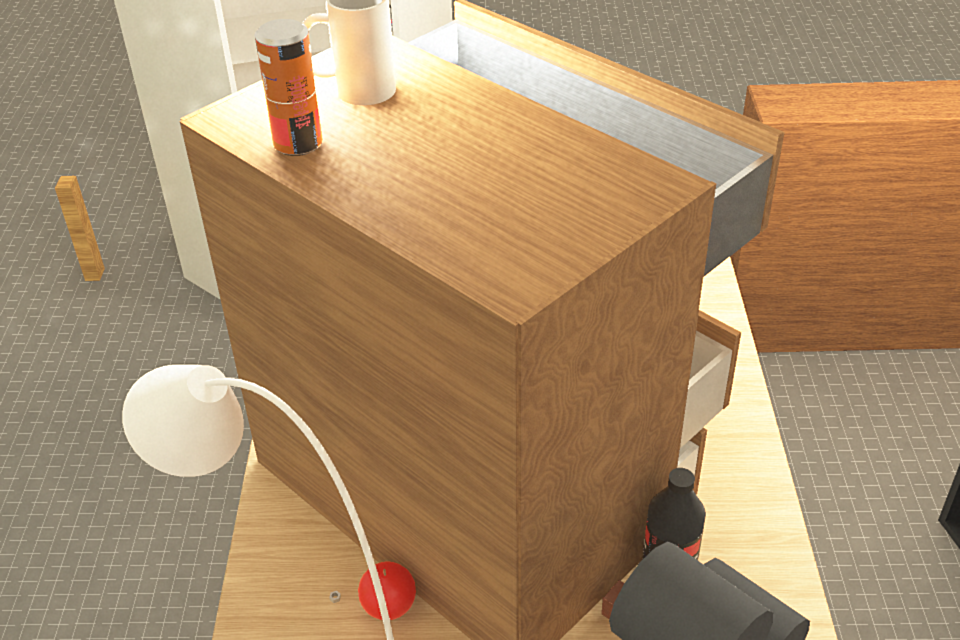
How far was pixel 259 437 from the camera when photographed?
156.3 cm

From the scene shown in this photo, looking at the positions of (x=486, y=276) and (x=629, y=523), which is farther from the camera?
(x=629, y=523)

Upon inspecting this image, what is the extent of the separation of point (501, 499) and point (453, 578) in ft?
0.743

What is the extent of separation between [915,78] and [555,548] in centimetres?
294.0

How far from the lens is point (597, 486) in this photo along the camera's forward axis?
1256mm

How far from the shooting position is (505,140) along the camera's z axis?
1.200m

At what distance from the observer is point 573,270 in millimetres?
1031

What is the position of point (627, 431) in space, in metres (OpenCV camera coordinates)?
(0.164, 0.124, 1.248)

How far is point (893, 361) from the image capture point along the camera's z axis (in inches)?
104.78

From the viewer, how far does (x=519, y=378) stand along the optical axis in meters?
1.020

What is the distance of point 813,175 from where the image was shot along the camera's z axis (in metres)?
2.357

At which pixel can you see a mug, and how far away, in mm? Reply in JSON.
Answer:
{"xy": [359, 50], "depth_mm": 1218}

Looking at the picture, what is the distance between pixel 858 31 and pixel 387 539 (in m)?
3.143

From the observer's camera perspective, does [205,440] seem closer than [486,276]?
No

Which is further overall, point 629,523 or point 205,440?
point 629,523

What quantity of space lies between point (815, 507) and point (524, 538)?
1.341m

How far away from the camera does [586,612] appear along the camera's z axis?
1409mm

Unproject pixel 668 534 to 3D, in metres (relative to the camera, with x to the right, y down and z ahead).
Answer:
(0.223, 0.254, 1.332)
